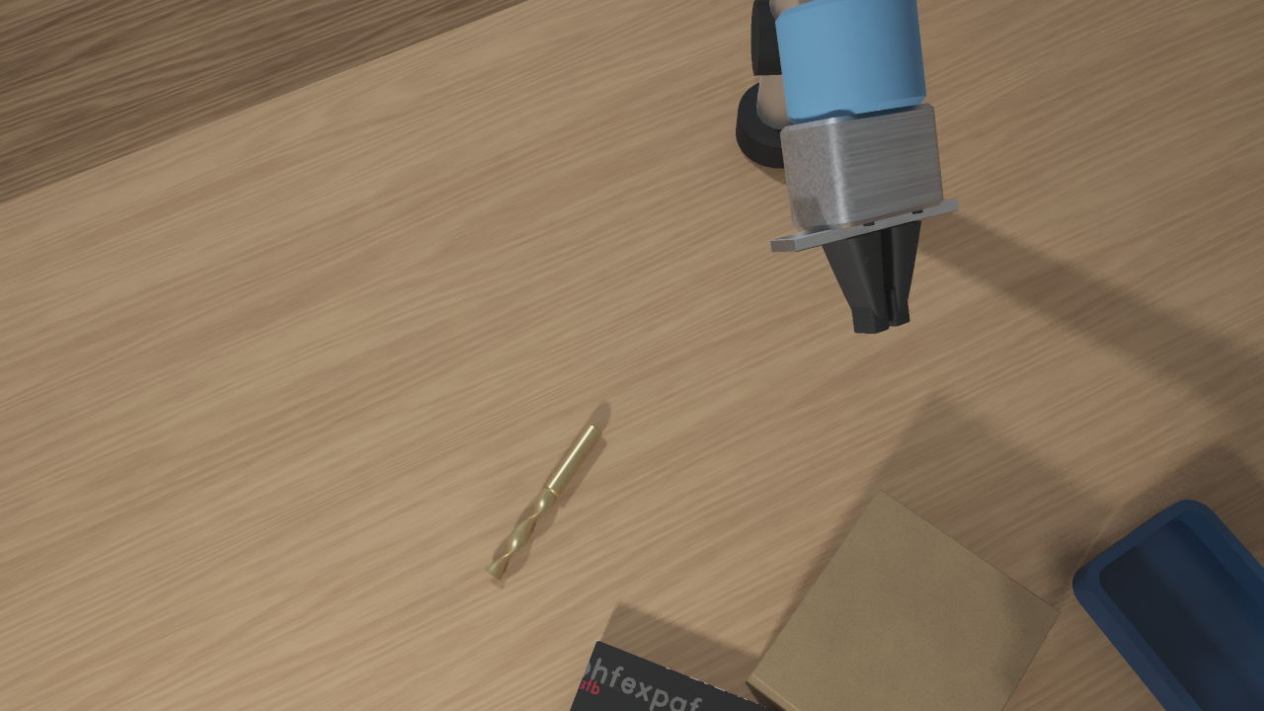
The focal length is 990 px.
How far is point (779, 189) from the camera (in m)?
0.787
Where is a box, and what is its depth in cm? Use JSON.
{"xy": [905, 625], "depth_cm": 60.0}
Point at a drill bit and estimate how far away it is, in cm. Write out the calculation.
Position in the image: (547, 497)
Opposite edges: (492, 576), (596, 427)
Apparent size = √((596 − 492)² + (576 − 427)²) = 182 px
Physical size ≈ 12.3 cm
Distance = focal length × physical size ÷ apparent size = 990 × 12.3 ÷ 182 = 66.9 cm
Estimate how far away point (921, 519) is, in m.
0.627
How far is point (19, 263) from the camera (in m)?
0.777
